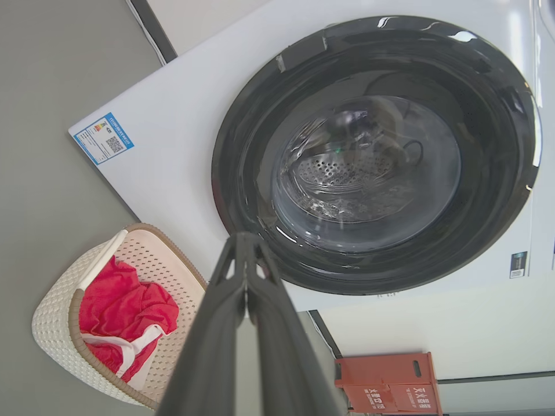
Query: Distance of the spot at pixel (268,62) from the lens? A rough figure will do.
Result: 42 centimeters
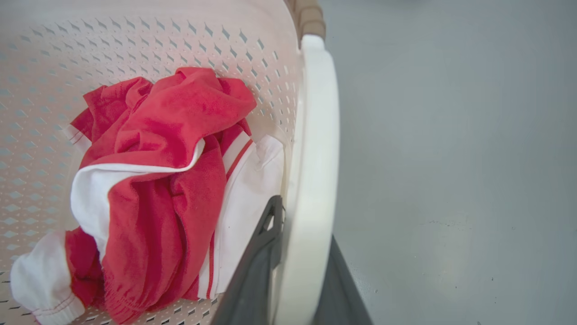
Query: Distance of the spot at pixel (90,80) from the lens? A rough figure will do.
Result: 19 centimeters
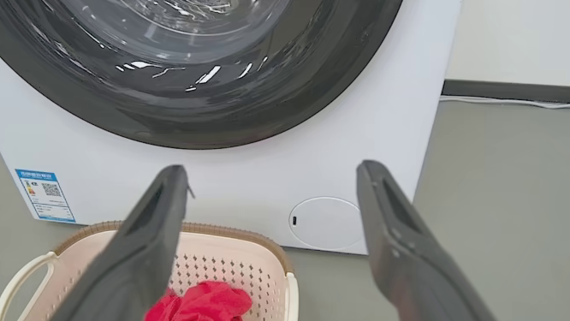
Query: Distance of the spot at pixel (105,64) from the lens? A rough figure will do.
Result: 49 centimeters
